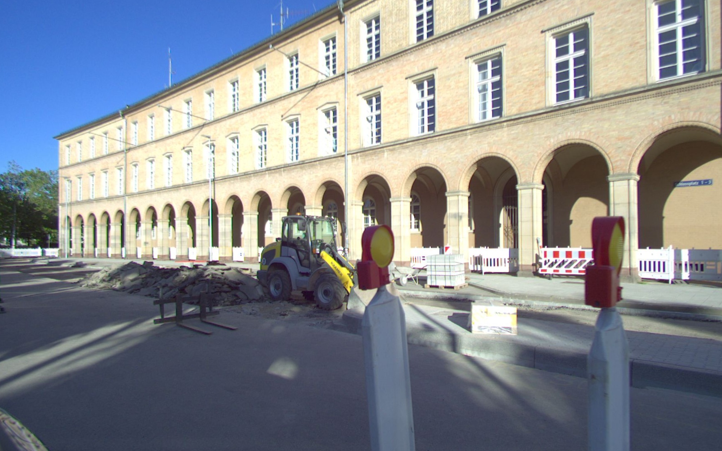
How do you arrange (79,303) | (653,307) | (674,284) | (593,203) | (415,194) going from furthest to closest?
(415,194)
(593,203)
(674,284)
(79,303)
(653,307)

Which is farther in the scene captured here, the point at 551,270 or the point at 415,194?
the point at 415,194

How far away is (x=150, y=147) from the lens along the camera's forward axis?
120 feet

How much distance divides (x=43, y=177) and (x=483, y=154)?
69568mm

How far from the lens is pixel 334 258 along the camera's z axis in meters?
11.3

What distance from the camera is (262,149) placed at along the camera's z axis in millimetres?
28986

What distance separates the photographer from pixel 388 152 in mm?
20046

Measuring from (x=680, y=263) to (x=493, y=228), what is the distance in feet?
25.2

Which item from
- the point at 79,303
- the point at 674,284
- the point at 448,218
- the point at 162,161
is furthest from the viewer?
the point at 162,161

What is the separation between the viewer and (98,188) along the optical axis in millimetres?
42943

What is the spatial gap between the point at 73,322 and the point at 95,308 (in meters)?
2.05

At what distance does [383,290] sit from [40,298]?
9.97 metres

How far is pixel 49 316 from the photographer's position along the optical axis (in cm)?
874

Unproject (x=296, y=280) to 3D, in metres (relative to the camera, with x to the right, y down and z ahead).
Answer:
(-1.68, 1.41, 11.00)

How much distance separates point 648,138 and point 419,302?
8.68 metres

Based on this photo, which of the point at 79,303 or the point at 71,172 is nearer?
the point at 79,303

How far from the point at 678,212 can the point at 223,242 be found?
83.9ft

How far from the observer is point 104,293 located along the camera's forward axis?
43.2 ft

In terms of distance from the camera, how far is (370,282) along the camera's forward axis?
10.2m

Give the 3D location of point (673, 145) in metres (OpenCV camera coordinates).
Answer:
(11.19, -2.78, 15.01)

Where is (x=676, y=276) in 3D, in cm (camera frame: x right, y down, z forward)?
(996, 157, 1316)

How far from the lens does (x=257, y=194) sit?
27.2 m

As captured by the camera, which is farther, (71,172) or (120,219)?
(71,172)
